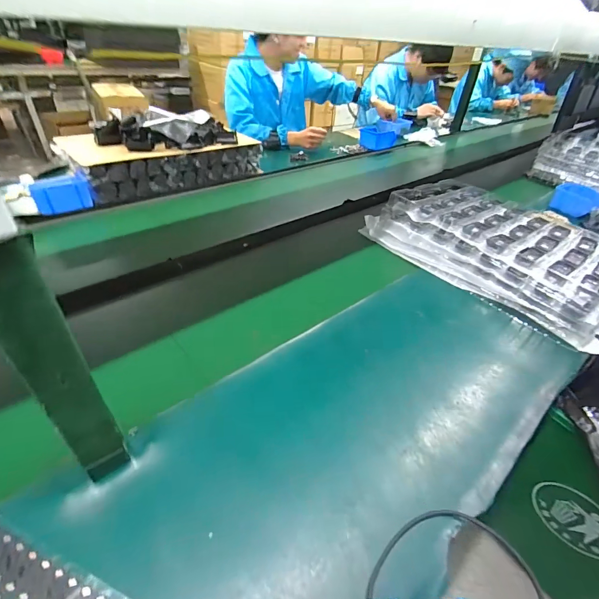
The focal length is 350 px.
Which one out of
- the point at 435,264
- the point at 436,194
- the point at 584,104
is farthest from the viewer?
the point at 584,104

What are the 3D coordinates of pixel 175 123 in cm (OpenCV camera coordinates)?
(-32.7, -46.9, 95.8)

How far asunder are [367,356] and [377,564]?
0.284 metres

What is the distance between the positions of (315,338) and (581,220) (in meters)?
1.023

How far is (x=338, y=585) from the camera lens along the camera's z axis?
33.6 centimetres

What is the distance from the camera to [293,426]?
1.514ft

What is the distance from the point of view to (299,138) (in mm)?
1339

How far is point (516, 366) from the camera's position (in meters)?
0.574

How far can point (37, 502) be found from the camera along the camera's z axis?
37.4 cm

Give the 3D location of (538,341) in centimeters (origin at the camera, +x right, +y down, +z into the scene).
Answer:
(44.5, 7.8, 62.3)

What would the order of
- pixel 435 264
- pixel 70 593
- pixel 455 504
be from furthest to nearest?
pixel 435 264, pixel 455 504, pixel 70 593

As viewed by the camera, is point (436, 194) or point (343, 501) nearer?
point (343, 501)

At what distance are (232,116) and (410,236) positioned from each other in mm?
918

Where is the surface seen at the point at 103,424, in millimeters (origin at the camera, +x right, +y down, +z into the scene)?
(-188, 121, 352)

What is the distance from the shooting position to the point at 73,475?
39.0cm

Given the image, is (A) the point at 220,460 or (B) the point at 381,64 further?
(B) the point at 381,64

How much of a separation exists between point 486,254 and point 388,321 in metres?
0.275

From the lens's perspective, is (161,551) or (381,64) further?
(381,64)

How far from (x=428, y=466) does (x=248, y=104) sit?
4.546 ft

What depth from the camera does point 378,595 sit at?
32.5 cm

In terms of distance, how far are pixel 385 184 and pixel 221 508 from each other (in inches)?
56.86

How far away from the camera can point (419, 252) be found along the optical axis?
0.786 meters

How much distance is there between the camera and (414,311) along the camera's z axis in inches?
26.15
